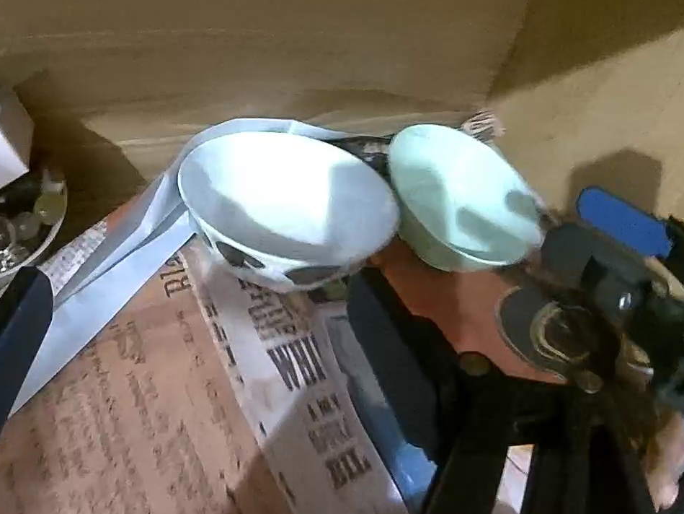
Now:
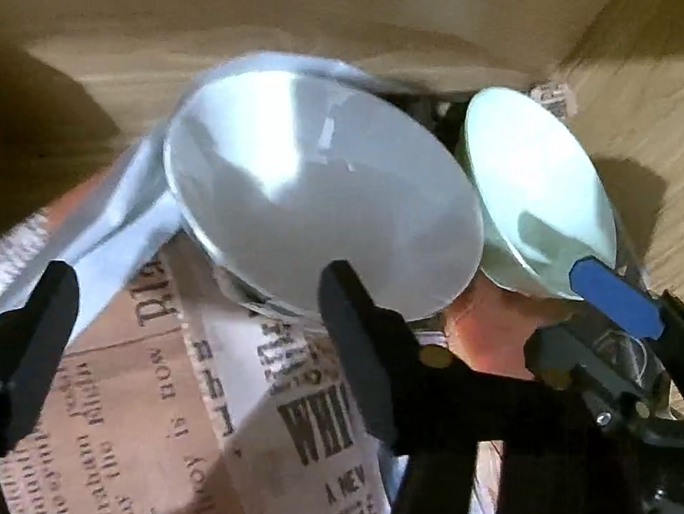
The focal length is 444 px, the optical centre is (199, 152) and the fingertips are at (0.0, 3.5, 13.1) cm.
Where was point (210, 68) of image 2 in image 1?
[203, 132]
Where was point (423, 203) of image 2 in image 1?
[359, 208]
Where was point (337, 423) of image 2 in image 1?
[312, 362]
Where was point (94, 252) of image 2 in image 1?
[135, 251]
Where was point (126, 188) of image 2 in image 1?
[155, 207]
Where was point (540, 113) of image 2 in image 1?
[462, 138]
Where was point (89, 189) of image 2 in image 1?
[132, 205]
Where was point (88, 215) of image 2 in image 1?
[132, 222]
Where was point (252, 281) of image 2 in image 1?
[244, 266]
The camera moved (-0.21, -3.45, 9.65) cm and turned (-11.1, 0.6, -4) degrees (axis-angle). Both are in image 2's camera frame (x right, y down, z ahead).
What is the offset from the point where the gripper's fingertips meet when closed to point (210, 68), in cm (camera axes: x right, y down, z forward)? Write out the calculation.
In image 1: (203, 132)
Lens distortion: small
With the camera's turn undone = (203, 132) rotated by (11.1, -0.6, 4) degrees = (203, 44)
Parallax in y = 44 - 68 = -24 px
Pixels from centre = 44 - 152 = -108 px
Depth = (focal length × move down - pixels from centre × move ahead) / parallax = (444 × (-3.45) - (-108) × 9.65) / (-24) = (-1531.8 - (-1042.2)) / (-24) = -489.6 / (-24) = 20.4 cm
Right of the camera = (x - centre x) × depth / focal length = (210 - 199) × 20.4 / 444 = 0.5 cm
Down from the camera = (y - centre y) × depth / focal length = (68 - 152) × 20.4 / 444 = -3.9 cm
Offset = (right, down, depth) - fingertips = (0.5, -3.9, 20.4) - (0.0, 3.5, 13.1) = (0.5, -7.4, 7.3) cm
Between the fingers? no
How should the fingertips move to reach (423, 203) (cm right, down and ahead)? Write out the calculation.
In image 1: (359, 208)
Lens distortion: too large to triangulate
Depth by eye ≈ 19.2 cm
Right of the camera ≈ 10.7 cm
Down from the camera ≈ 2.4 cm
Offset = (right, down, depth) - fingertips = (10.7, 2.4, 19.2) - (0.0, 3.5, 13.1) = (10.7, -1.1, 6.1) cm
Between the fingers? no
